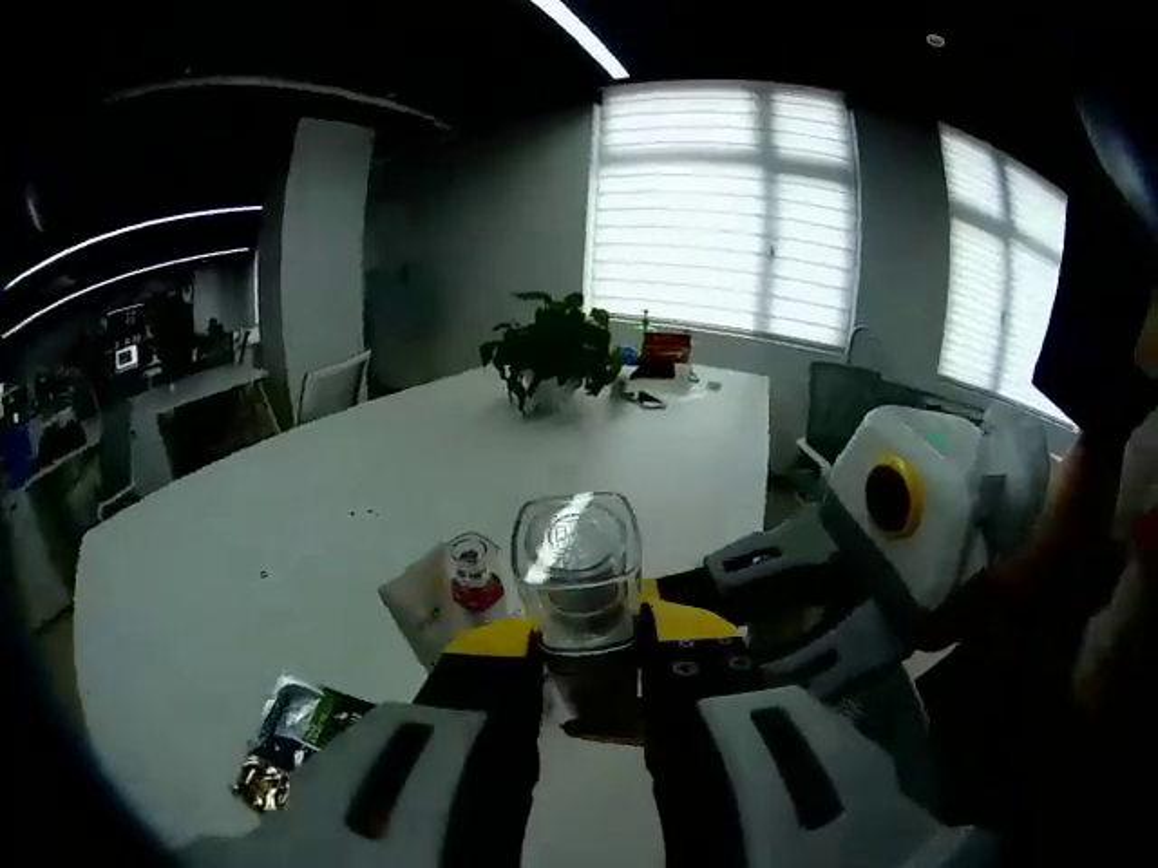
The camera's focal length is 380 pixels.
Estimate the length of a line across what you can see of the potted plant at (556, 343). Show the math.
Actual span ≈ 34.8 cm
Edges: (491, 364), (608, 327)
Apparent span = √((608 − 491)² + (364 − 327)²) = 123 px
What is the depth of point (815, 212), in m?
1.75
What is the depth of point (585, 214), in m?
2.30
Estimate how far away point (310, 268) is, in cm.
201.1
